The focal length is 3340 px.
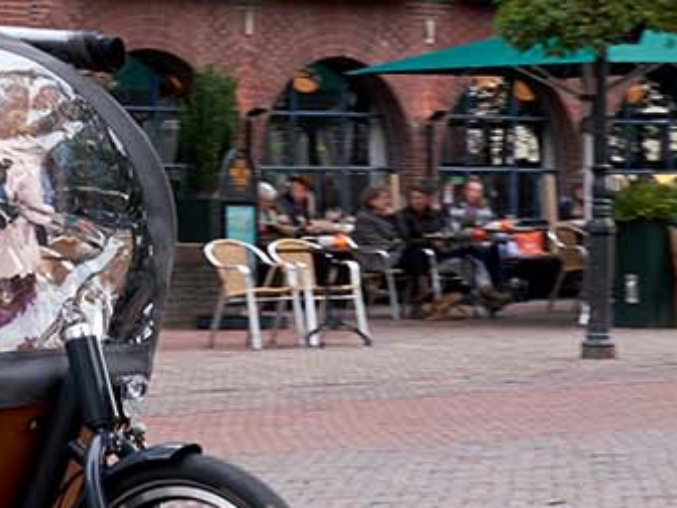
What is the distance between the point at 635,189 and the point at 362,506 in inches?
586

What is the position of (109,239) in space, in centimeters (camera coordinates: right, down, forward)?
(-38, -2, 550)

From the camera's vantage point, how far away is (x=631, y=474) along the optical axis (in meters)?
12.0

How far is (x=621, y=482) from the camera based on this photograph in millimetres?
11608

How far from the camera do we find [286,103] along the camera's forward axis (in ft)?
94.9

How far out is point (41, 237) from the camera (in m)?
5.38

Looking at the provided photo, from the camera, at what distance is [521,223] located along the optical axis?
28.5 m

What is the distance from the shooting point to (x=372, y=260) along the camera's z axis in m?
26.1

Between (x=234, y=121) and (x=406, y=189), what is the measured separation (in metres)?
3.09

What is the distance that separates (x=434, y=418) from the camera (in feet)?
50.4

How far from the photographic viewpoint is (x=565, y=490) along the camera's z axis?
11.3m

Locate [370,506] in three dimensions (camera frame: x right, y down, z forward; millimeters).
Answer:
(97, 799, 10656)

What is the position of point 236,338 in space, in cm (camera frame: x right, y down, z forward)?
(-73, 60, 2366)

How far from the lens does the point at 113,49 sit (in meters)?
5.57
